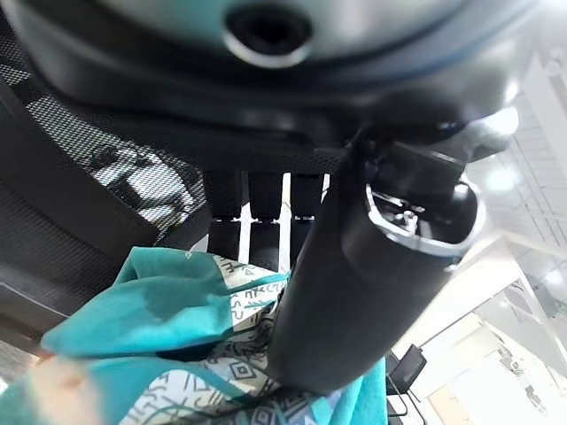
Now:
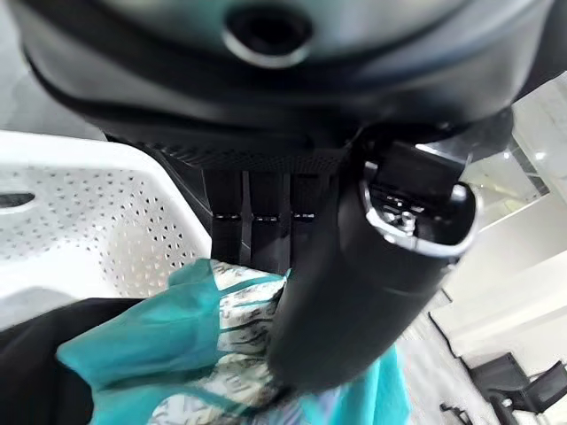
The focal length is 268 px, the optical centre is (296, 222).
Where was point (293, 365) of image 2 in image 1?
on the gripper
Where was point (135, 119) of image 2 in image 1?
on the gripper
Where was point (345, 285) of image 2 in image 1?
on the gripper
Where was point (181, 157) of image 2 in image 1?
on the gripper
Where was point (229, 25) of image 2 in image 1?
on the gripper
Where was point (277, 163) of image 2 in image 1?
on the gripper
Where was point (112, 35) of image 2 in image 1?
on the gripper
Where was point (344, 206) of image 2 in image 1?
on the gripper
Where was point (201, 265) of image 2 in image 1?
on the gripper
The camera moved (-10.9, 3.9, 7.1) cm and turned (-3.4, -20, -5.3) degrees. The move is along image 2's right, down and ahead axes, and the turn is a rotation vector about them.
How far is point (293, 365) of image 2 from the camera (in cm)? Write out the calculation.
In image 1: it moves with the camera, so can't triangulate
Estimated depth ≈ 9.1 cm
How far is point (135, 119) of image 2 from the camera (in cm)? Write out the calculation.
In image 1: it moves with the camera, so can't triangulate
Estimated depth ≈ 6.2 cm
